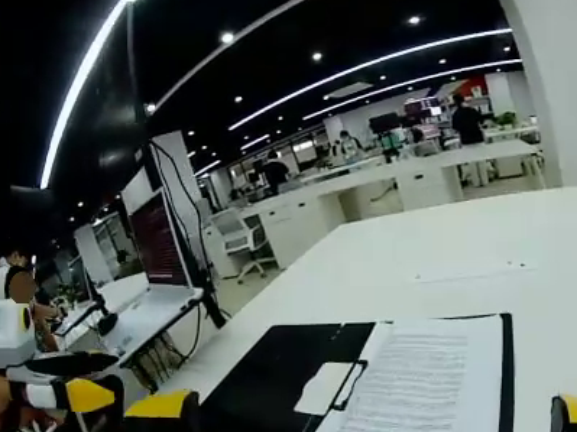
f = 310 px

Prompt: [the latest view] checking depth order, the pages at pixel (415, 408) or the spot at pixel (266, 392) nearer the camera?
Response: The pages at pixel (415, 408)

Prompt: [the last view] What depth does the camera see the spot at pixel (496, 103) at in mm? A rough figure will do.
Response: 5213 mm

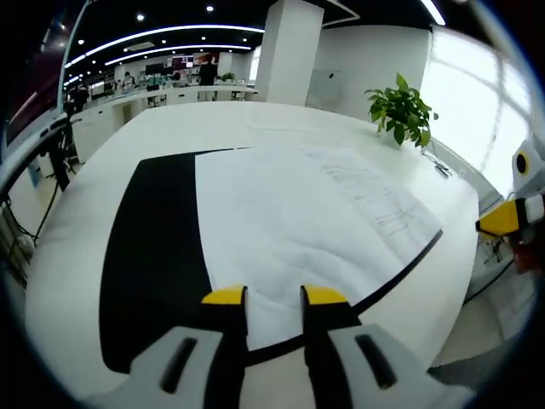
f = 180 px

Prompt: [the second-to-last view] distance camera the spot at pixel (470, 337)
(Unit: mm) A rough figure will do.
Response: 350 mm

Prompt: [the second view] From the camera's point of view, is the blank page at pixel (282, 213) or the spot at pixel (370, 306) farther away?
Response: The blank page at pixel (282, 213)

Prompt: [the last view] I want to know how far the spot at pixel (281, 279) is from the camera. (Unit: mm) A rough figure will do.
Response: 137 mm

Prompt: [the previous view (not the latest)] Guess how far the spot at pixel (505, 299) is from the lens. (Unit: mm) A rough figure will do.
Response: 401 mm

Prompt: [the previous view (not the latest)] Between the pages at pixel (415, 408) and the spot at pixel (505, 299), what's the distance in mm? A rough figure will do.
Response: 269 mm

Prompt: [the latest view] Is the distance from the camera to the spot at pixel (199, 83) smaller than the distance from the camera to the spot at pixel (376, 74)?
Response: No

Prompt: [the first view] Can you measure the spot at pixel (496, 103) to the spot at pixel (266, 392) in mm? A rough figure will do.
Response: 7079 mm

